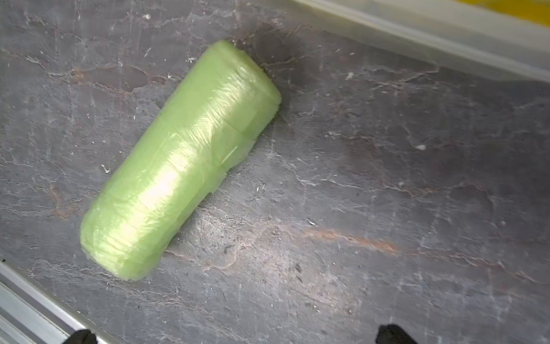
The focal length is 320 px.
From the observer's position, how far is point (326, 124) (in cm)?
19.2

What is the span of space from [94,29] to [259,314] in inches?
8.49

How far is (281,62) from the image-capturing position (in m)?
0.19

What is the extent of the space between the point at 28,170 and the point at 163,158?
0.512 feet

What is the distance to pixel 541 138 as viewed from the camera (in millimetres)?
177

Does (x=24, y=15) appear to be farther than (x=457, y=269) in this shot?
Yes

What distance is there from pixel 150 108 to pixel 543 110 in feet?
0.72

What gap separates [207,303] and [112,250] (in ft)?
0.26

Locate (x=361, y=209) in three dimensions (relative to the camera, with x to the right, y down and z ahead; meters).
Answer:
(0.049, 0.021, 0.196)

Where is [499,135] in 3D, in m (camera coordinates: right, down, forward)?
(0.113, -0.017, 0.180)

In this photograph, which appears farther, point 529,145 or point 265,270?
point 265,270

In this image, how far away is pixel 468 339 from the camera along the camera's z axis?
0.20 meters

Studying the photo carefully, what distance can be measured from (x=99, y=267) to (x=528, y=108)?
0.29 metres

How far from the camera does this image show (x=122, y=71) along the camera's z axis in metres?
0.21

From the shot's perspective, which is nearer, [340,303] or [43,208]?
[340,303]

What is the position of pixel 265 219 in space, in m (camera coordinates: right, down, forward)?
(-0.008, 0.028, 0.206)

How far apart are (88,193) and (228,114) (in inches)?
5.67

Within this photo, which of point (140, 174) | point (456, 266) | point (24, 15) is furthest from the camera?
point (24, 15)

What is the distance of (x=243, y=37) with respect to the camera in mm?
193

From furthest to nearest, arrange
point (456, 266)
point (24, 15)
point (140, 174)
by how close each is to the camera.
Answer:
point (24, 15) → point (456, 266) → point (140, 174)

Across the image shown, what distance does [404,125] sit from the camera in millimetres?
186

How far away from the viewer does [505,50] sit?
9.2 cm

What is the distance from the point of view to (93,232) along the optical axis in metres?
0.17
